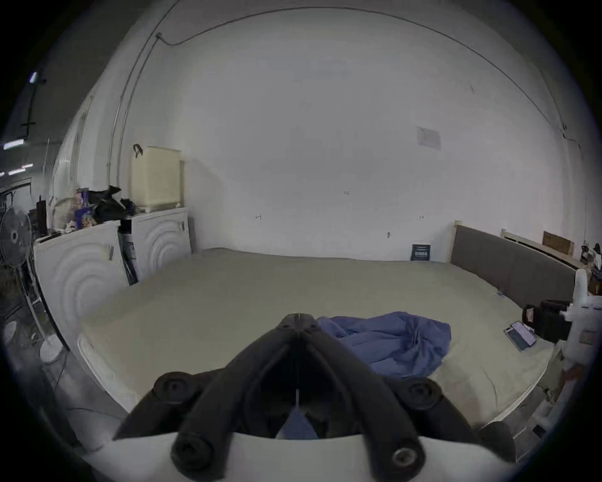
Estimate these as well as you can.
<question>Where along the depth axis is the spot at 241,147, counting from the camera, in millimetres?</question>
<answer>approx. 1196 millimetres</answer>
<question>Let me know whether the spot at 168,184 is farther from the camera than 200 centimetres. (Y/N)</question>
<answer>N</answer>
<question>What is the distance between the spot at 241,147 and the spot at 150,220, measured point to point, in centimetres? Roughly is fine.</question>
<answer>approx. 85 centimetres</answer>
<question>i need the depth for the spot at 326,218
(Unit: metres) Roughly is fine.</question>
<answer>approx. 1.24 metres</answer>
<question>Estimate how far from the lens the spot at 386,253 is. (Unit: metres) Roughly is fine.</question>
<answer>approx. 1.24 metres</answer>
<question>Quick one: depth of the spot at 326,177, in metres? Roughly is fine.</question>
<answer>approx. 1.18 metres</answer>
